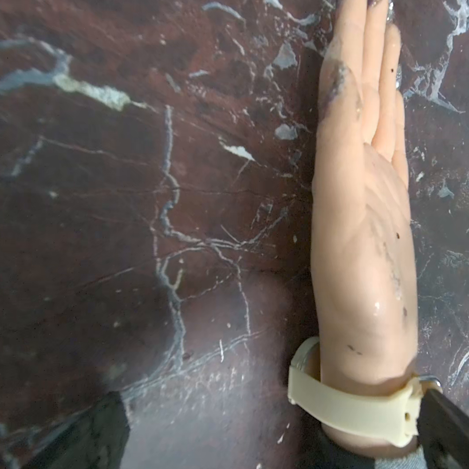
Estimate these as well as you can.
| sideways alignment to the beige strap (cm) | 4.3 to the right |
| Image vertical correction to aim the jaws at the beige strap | down |
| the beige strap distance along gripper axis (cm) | 1.0 |
